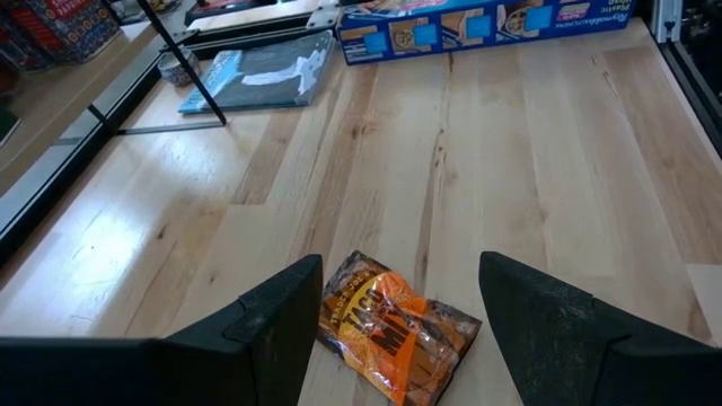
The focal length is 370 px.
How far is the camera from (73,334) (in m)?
0.340

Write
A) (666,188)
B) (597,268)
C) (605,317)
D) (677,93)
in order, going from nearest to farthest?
1. (605,317)
2. (597,268)
3. (666,188)
4. (677,93)

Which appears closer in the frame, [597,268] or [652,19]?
[597,268]

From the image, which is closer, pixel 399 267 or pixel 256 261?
pixel 399 267

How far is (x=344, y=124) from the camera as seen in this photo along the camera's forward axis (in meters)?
0.441

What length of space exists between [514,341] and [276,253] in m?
0.285

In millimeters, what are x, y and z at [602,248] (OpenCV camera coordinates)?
(182, 32, 274)

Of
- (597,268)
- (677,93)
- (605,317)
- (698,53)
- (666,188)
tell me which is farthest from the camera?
(698,53)

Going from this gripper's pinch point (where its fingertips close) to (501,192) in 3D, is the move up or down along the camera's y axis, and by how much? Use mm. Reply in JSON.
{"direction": "up", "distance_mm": 31}

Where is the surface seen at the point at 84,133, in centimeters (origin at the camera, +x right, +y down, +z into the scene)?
(-41.6, -10.8, 53.8)

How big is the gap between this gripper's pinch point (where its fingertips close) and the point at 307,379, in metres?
0.197

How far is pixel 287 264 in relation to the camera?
0.334 meters

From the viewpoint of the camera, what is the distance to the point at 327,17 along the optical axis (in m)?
0.580

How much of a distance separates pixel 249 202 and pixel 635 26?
0.491 metres

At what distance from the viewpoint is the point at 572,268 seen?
0.887 feet

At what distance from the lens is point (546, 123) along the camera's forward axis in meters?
0.365

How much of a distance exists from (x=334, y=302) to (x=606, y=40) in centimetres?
43.2

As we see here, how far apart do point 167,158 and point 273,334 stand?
1.614 feet

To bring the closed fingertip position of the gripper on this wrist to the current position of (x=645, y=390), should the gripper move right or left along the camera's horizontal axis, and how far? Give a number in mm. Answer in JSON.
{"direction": "right", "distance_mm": 29}

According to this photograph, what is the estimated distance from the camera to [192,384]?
4.3 centimetres

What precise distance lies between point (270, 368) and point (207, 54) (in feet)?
2.301

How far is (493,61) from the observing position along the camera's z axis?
0.448m

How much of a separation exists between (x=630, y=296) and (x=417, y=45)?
37.6cm

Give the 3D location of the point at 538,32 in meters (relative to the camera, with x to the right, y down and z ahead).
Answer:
(0.215, -0.214, 0.445)

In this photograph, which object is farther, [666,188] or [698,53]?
[698,53]

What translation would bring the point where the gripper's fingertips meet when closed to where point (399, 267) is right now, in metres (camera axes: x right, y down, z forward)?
(0.020, 0.032, 0.195)

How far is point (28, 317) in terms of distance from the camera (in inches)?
14.43
